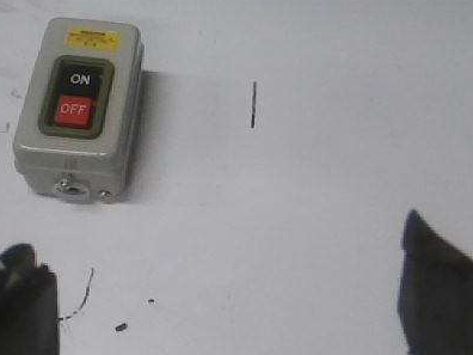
- need width of the grey switch box seen at (x=74, y=138)
(Unit: centimetres) Tell me briefly.
- Just about 6.0 cm.
- How far does the grey switch box seen at (x=74, y=138) extend at its longest? (Unit: centimetres) Tell me briefly.
- About 10.6 cm, I think.
- Give the depth of the grey switch box seen at (x=74, y=138) relative to the camera. (Unit: centimetres) Tell me briefly.
- Around 30.8 cm.
